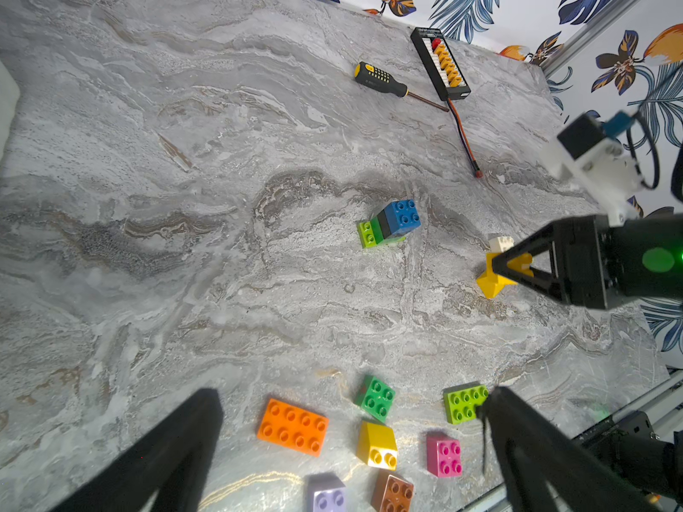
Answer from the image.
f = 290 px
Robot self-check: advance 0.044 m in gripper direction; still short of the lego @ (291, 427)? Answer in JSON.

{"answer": true}

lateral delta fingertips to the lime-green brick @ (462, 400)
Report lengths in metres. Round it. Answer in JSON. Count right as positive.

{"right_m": 0.13}

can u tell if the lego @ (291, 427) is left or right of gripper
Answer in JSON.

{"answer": "left"}

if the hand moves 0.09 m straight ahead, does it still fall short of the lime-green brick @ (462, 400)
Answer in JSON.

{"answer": true}

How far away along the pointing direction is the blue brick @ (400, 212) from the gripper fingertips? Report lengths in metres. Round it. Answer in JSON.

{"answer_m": 0.26}

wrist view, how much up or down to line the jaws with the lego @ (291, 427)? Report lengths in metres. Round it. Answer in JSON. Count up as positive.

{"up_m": -0.18}

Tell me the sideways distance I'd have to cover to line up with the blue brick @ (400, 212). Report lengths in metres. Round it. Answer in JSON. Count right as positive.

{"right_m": 0.05}

